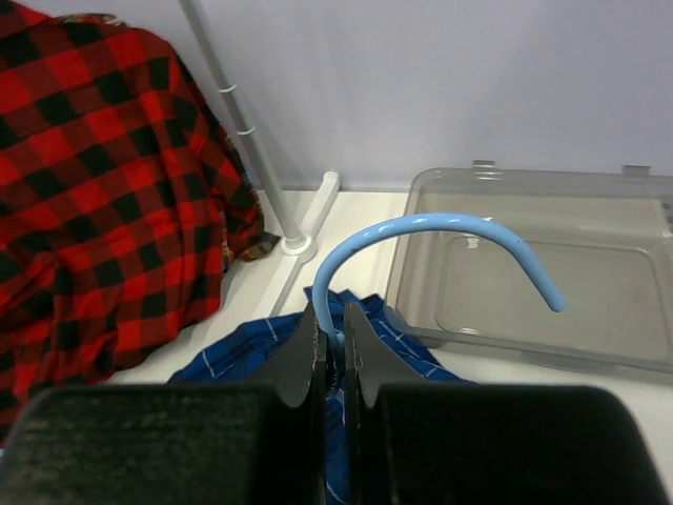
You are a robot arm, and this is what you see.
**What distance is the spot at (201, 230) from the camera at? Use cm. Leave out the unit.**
62.4

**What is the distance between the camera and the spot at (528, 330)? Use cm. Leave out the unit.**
56.0

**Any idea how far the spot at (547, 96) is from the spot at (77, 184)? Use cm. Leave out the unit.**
69.4

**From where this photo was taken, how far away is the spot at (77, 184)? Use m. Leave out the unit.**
0.592

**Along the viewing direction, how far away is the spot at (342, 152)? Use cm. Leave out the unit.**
76.6

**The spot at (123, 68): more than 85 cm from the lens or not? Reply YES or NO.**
NO.

